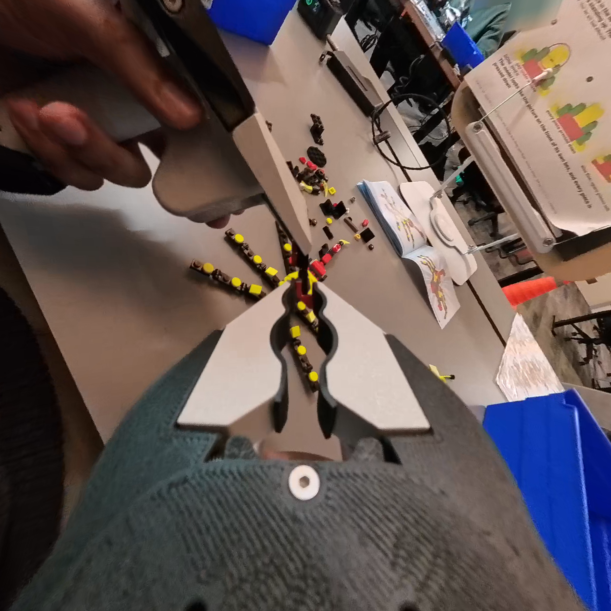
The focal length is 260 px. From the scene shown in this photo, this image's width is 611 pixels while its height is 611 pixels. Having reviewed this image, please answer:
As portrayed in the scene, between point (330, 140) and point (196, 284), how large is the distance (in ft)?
1.12

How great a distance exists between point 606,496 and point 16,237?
66.9 cm

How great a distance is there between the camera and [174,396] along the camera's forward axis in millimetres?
71

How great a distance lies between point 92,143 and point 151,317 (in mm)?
102

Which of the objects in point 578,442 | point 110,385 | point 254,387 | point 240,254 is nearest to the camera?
point 254,387

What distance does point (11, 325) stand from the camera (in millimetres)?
137

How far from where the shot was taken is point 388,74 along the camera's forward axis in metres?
2.24

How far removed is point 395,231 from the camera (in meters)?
0.39

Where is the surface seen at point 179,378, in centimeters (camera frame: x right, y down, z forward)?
(-3.7, 2.2, 7.6)

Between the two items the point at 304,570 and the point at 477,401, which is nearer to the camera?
the point at 304,570

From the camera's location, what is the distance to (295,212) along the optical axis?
12.4cm

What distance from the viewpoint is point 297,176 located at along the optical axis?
320mm

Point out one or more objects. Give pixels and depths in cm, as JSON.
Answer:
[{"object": "open booklet", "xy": [413, 238], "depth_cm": 42.1}]

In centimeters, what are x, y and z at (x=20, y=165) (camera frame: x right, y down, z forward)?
(-13.1, -6.4, 11.8)

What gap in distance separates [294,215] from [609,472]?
510mm

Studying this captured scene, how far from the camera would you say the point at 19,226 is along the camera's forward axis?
15.2cm

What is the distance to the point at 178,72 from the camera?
0.328 ft

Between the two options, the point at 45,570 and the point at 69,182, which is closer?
the point at 45,570
